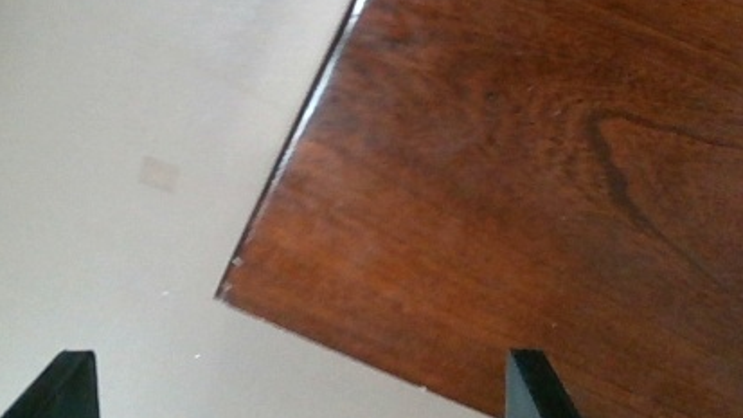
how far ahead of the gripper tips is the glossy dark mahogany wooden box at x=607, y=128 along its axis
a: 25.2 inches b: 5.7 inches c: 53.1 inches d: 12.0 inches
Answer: b
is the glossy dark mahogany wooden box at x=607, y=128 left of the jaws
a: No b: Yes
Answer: a
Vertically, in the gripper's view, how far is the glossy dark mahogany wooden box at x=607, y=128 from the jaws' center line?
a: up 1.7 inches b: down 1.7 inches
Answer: a
